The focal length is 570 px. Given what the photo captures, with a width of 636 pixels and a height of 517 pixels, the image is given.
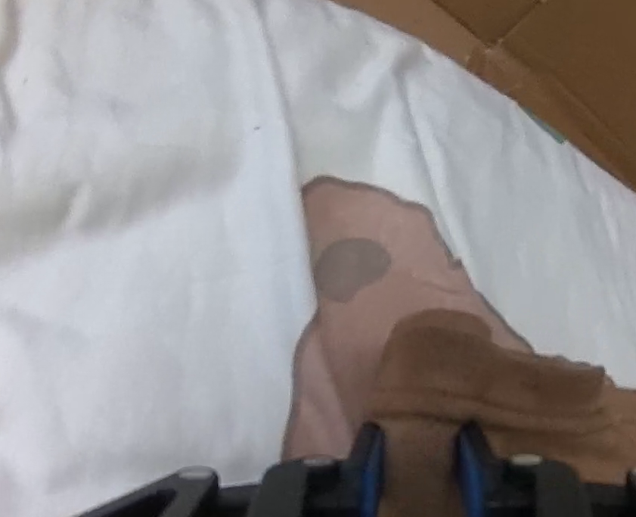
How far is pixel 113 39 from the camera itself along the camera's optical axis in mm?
161

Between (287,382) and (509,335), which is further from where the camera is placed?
(509,335)

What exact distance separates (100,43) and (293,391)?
0.121 metres

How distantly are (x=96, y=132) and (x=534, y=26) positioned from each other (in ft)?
0.723

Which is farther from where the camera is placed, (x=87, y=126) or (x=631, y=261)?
(x=631, y=261)

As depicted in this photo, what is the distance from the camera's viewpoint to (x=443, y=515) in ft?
0.434

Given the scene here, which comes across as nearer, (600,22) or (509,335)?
(509,335)

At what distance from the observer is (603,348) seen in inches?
8.32

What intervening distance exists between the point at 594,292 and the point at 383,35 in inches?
5.57

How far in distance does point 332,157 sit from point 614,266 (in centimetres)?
14.7

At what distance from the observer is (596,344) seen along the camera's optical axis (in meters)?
0.210

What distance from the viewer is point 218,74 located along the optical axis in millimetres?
176

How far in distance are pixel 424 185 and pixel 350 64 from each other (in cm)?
5.5

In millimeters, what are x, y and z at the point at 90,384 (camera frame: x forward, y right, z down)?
(125, -55, 29)

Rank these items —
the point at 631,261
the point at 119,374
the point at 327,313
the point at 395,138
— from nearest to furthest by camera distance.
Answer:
1. the point at 119,374
2. the point at 327,313
3. the point at 395,138
4. the point at 631,261

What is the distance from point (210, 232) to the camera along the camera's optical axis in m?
0.155

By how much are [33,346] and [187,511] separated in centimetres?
6.5

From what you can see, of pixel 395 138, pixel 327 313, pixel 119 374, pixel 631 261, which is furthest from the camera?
pixel 631 261

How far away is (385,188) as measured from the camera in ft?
0.625

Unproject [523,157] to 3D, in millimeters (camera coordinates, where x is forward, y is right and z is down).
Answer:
(231, 88, -45)

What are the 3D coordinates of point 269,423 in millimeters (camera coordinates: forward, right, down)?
(144, -14, 43)

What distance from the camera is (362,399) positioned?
0.505 ft

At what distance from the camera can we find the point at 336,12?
0.213 meters
